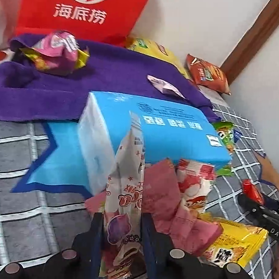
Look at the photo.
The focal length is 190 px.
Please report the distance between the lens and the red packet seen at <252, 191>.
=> 256mm
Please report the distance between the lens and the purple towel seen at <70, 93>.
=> 182mm
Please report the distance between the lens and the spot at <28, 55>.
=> 229mm
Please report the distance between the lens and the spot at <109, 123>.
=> 145mm
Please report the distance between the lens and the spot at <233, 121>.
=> 466mm
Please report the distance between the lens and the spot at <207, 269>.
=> 64mm
